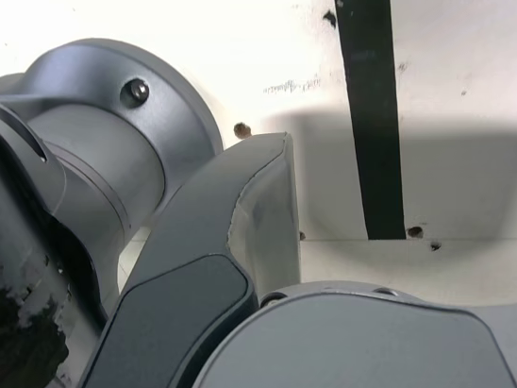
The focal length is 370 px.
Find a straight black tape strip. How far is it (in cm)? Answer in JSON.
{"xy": [369, 85], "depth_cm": 15.4}
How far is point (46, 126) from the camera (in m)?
0.144
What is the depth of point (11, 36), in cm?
17.4
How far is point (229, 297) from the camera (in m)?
0.066
